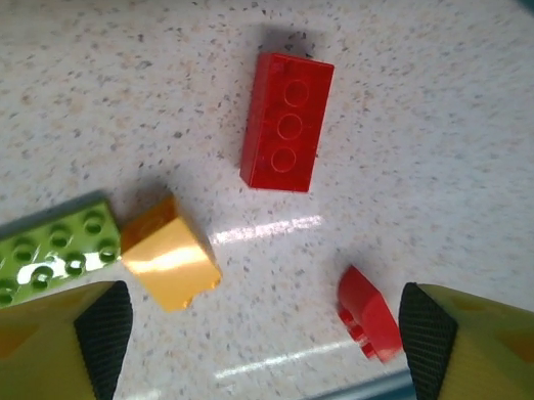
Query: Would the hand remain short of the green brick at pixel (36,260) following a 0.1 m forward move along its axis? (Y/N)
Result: N
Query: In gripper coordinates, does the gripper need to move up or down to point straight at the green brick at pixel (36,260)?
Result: down
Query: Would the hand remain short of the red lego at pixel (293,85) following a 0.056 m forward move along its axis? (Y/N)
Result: Y
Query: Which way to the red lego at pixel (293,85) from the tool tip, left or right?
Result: right
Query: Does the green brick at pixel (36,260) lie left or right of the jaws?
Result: left
